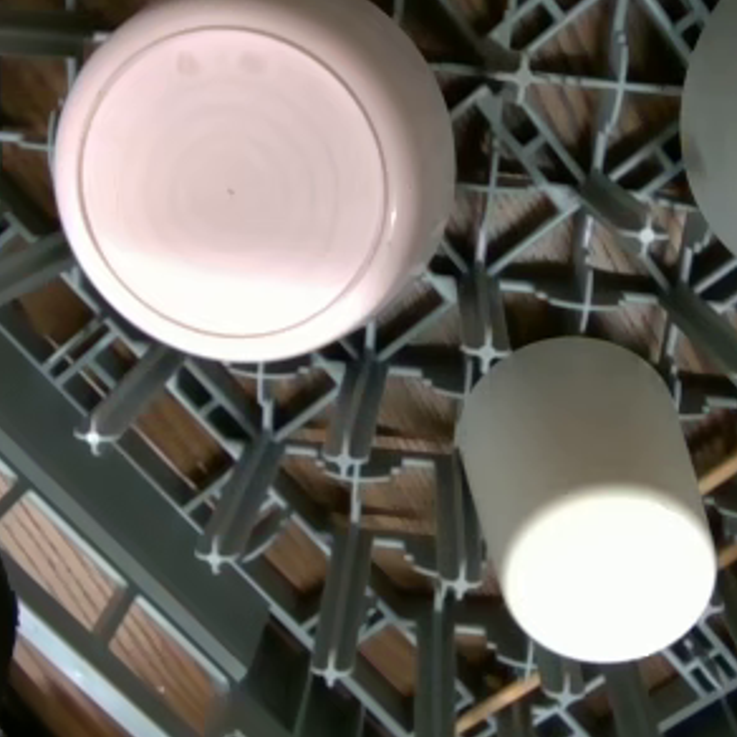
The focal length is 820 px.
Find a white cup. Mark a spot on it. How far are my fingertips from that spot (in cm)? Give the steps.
Where the fingertips would meet: at (401, 595), depth ≈ 9.5 cm
White cup: at (576, 463), depth ≈ 21.6 cm
Ahead = object depth - fingertip depth = 21.6 - 9.5 = 12.1 cm
Right of the fingertips ≈ 4.5 cm
Down from the fingertips ≈ 0.8 cm
Straight-line distance = √(ahead² + right² + down²) = √(12.1² + 4.5² + 0.8²) = 12.9 cm
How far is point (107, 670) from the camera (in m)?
0.258
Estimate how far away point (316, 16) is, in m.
0.203
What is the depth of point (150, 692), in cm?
26.6
